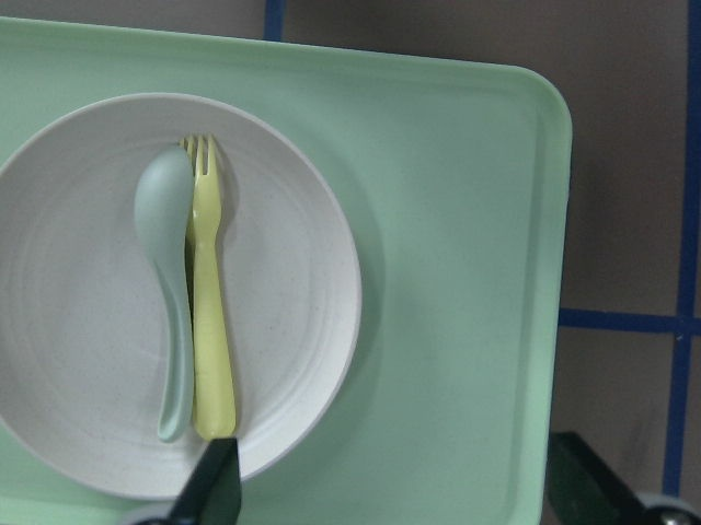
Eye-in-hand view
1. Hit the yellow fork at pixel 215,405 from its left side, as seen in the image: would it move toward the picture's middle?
Yes
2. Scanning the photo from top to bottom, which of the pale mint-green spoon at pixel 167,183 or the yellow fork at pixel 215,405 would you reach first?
The pale mint-green spoon
